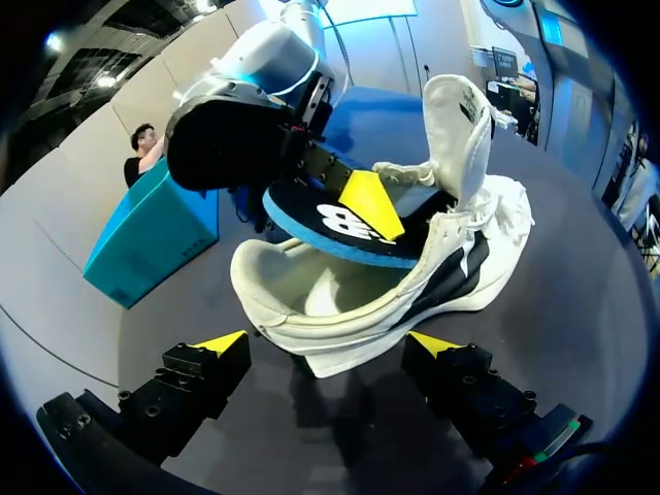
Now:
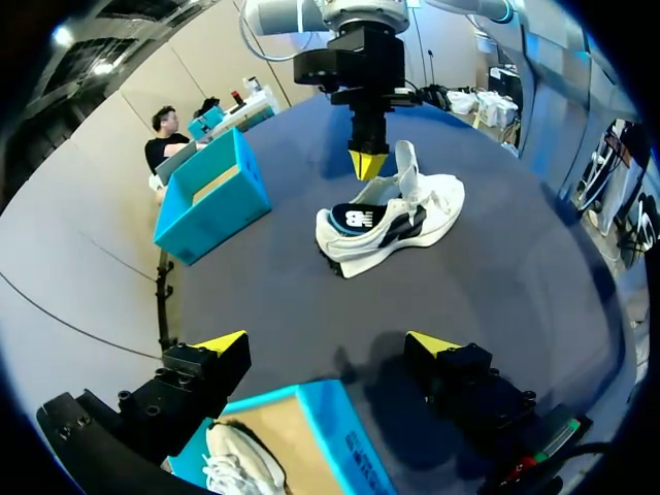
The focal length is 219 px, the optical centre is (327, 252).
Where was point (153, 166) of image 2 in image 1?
[129, 184]
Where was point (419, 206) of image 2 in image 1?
[478, 233]
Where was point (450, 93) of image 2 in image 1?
hidden
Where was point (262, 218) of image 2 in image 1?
[205, 251]
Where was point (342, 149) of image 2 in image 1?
hidden
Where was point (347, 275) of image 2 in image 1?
[319, 375]
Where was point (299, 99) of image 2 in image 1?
hidden
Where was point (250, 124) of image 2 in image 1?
hidden
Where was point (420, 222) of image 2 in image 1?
[478, 266]
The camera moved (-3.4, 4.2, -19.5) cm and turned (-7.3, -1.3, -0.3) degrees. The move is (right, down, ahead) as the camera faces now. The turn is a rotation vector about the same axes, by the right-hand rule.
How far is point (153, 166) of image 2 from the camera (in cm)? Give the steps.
In image 1: (129, 184)
Lens distortion: too large to triangulate
Depth ≈ 123.1 cm
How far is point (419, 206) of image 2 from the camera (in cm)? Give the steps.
In image 1: (478, 233)
Lens distortion: too large to triangulate
Depth ≈ 31.7 cm
